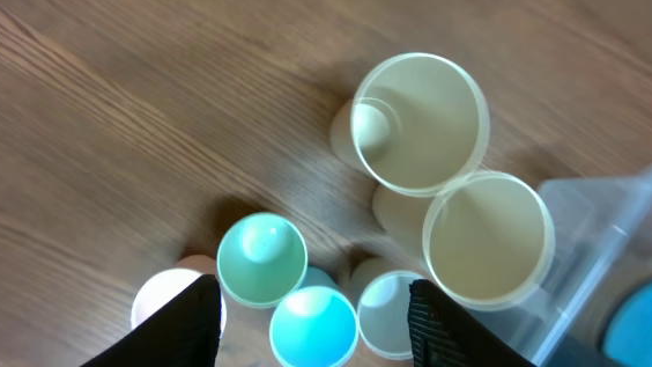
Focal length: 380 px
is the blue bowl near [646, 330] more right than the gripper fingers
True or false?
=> True.
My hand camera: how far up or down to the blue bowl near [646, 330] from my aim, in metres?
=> 0.242 meters down.
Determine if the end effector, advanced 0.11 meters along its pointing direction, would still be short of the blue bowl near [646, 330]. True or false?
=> True.
